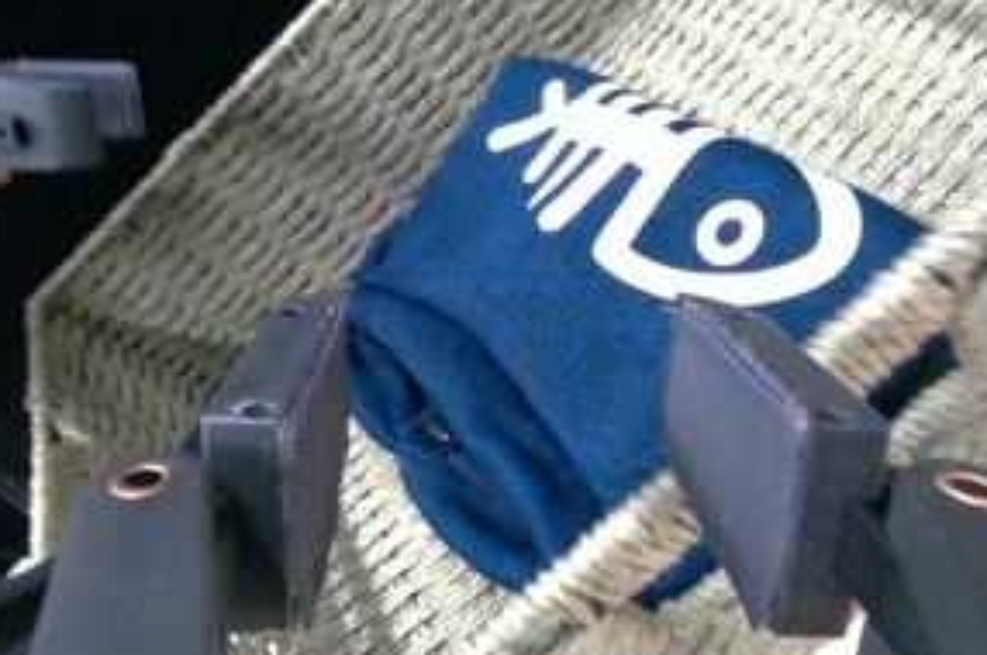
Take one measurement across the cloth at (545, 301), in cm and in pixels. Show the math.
Actual size ≈ 15.6 cm
Edges: (383, 446), (729, 139)
Apparent size = √((729 - 383)² + (446 - 139)²) = 463 px
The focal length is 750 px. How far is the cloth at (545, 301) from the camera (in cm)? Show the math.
Depth = focal length · actual size / apparent size = 750 · 15.6 / 463 = 25.3 cm
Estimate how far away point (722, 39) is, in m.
0.329
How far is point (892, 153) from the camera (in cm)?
25.8
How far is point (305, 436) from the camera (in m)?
0.077
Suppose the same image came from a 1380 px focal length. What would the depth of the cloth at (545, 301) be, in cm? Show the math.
Depth = focal length · actual size / apparent size = 1380 · 15.6 / 463 = 46.5 cm
